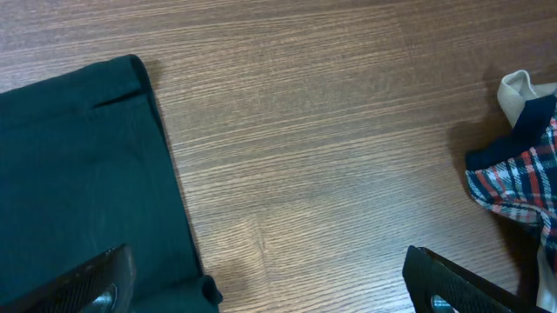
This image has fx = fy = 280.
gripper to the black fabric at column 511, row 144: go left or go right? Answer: right
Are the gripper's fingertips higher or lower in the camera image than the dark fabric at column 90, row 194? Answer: lower
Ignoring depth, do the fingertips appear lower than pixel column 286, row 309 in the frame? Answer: no
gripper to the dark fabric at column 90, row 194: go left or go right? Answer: left
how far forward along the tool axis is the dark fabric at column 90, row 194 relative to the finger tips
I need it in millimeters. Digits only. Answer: 117
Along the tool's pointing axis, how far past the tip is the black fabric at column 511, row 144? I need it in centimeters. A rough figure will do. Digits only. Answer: 14
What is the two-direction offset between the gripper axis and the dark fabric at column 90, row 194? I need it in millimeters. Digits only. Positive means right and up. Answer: -149, -50
